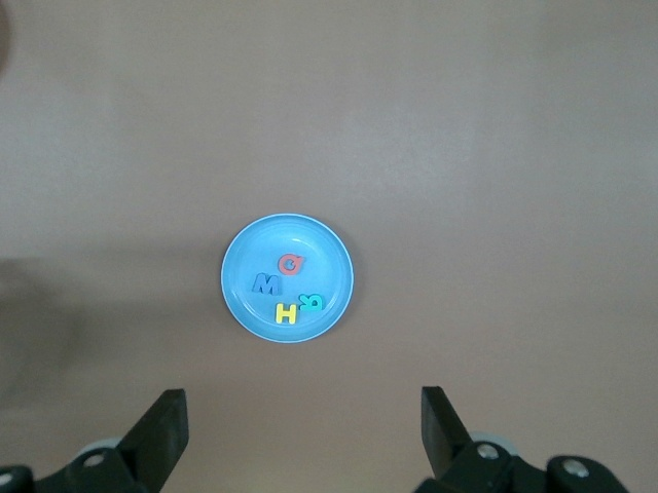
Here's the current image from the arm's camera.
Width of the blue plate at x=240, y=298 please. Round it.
Probably around 20 centimeters.
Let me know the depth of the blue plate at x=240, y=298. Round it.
Somewhere near 61 centimeters.
